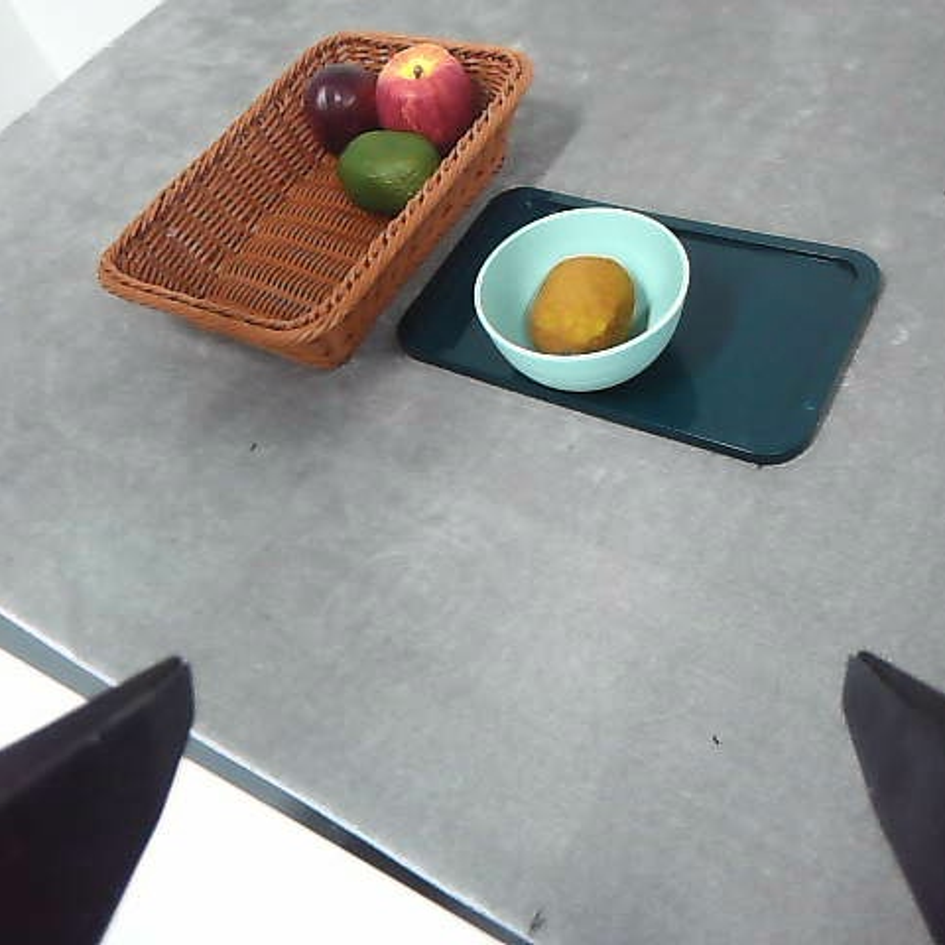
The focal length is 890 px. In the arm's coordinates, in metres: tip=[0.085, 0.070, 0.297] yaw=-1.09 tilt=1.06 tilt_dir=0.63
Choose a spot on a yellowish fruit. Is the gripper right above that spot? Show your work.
Yellowish fruit: pixel (583, 304)
Where the gripper would land: below the picture
Offset right in the picture ≈ -0.017 m
Offset up in the picture ≈ 0.326 m
Picture right, in the arm's axes = (cos(yaw), sin(yaw)) = (cos(-1.09), sin(-1.09)) = (0.462, -0.887)
Picture up, in the arm's axes = (-sin(yaw), cos(yaw)) = (0.887, 0.462)
Move = offset right × picture right + offset up × picture up = -0.017 × (0.462, -0.887) + 0.326 × (0.887, 0.462) = (0.281, 0.166) m
Goal = tip + move = (0.085, 0.070) + (0.281, 0.166) = (0.366, 0.236) m
Length of the move = √(0.281² + 0.166²) = 0.326 m
Lined up (within 0.02 m)? 0.326 ≥ 0.02, so no
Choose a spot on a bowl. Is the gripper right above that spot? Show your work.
Bowl: pixel (522, 317)
Where the gripper would land: below the picture
Offset right in the picture ≈ -0.056 m
Offset up in the picture ≈ 0.343 m
Picture right, in the arm's axes = (cos(yaw), sin(yaw)) = (cos(-1.09), sin(-1.09)) = (0.462, -0.887)
Picture up, in the arm's axes = (-sin(yaw), cos(yaw)) = (0.887, 0.462)
Move = offset right × picture right + offset up × picture up = -0.056 × (0.462, -0.887) + 0.343 × (0.887, 0.462) = (0.278, 0.208) m
Goal = tip + move = (0.085, 0.070) + (0.278, 0.208) = (0.363, 0.278) m
Length of the move = √(0.278² + 0.208²) = 0.347 m
Lined up (within 0.02 m)? 0.347 ≥ 0.02, so no
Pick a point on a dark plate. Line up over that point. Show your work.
Dark plate: pixel (778, 337)
Where the gripper would land: below the picture
Offset right in the picture ≈ 0.089 m
Offset up in the picture ≈ 0.328 m
Picture right, in the arm's axes = (cos(yaw), sin(yaw)) = (cos(-1.09), sin(-1.09)) = (0.462, -0.887)
Picture up, in the arm's axes = (-sin(yaw), cos(yaw)) = (0.887, 0.462)
Move = offset right × picture right + offset up × picture up = 0.089 × (0.462, -0.887) + 0.328 × (0.887, 0.462) = (0.332, 0.073) m
Goal = tip + move = (0.085, 0.070) + (0.332, 0.073) = (0.417, 0.143) m
Length of the move = √(0.332² + 0.073²) = 0.340 m
Lined up already (within 0.02 m)? 0.340 ≥ 0.02, so no
